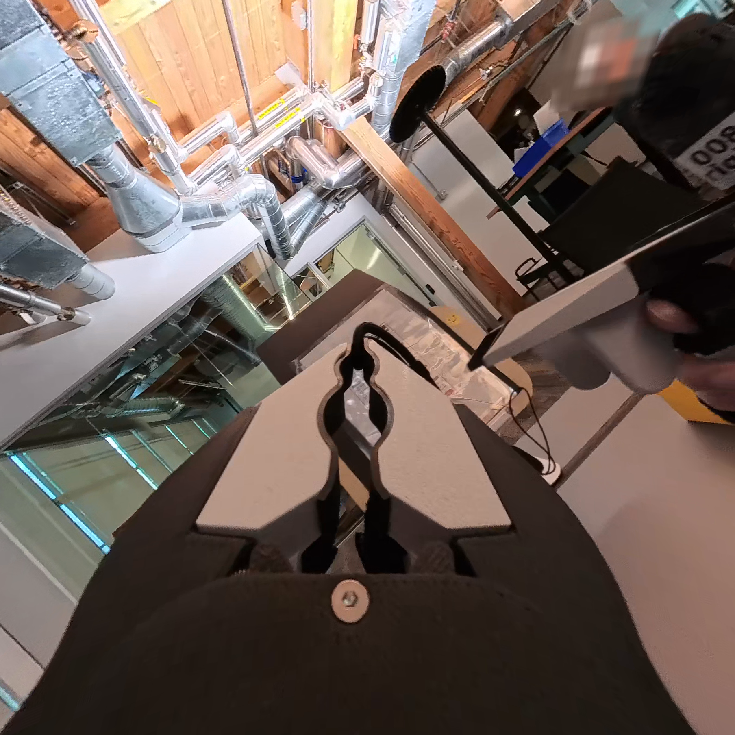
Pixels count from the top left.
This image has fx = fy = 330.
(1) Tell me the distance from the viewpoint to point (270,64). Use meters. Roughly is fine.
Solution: 2.85 meters.
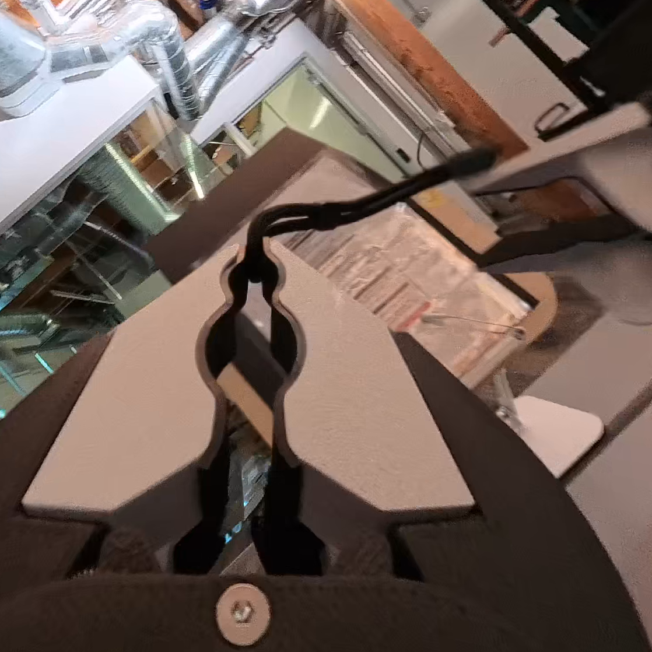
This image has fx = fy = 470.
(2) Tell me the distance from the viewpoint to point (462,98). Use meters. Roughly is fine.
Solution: 2.94 meters.
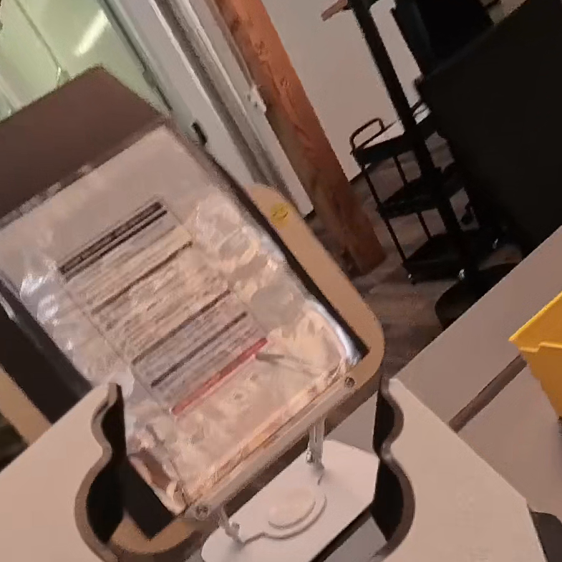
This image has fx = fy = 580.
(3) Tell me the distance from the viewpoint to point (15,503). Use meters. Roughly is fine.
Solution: 0.09 meters.
